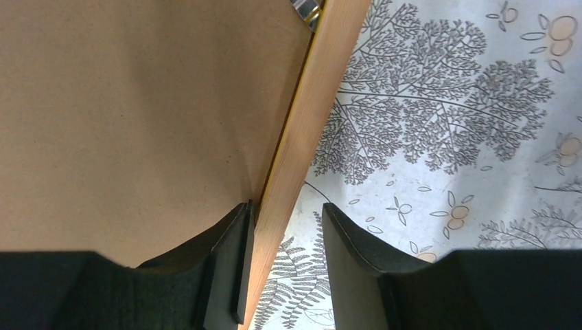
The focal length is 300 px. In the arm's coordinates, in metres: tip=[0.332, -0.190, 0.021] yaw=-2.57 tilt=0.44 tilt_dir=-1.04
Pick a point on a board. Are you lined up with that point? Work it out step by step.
Board: pixel (137, 117)
Where the gripper would land: (288, 205)
Error right in the image ≈ -0.067 m
Error up in the image ≈ 0.046 m
Image right, in the arm's axes = (cos(yaw), sin(yaw)) = (cos(-2.57), sin(-2.57)) = (-0.841, -0.541)
Image up, in the arm's axes = (-sin(yaw), cos(yaw)) = (0.541, -0.841)
Move = error right × image right + error up × image up = -0.067 × (-0.841, -0.541) + 0.046 × (0.541, -0.841) = (0.081, -0.002) m
Target = tip + move = (0.332, -0.190) + (0.081, -0.002) = (0.413, -0.192) m
Length of the move = √(0.081² + (-0.002)²) = 0.081 m
Lined up (within 0.02 m)? 0.081 ≥ 0.02, so no
